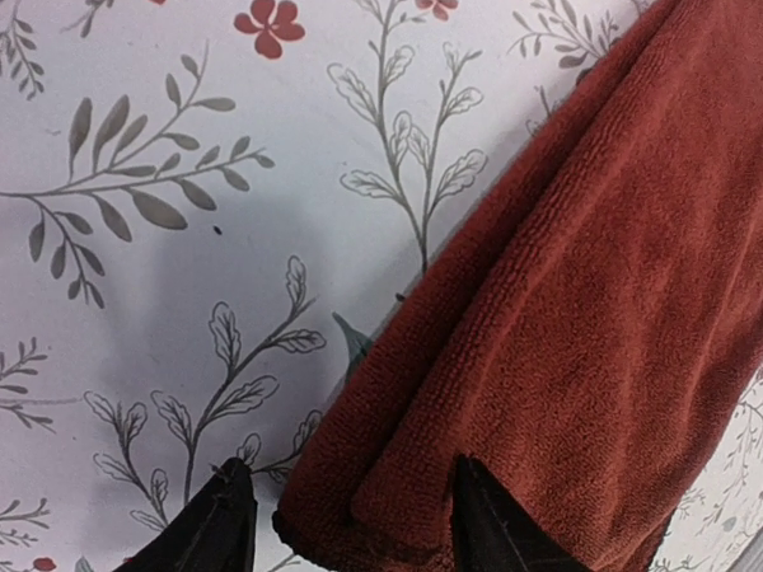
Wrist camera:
Operator: What distance is the flowered table cover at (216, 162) from the robot's fingertips? A rough figure will do.
Robot: About 8 cm straight-line.
Operator: The red towel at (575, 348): left or right of the hand?
Robot: Hmm, right.
Operator: Report the red towel's offset above or below the gripper's aim line in the tool frame. A rough figure will do.
Robot: About 2 cm up.
Operator: how much further forward from the gripper tips to the red towel
A rough figure will do.
Robot: About 2 cm along the axis.
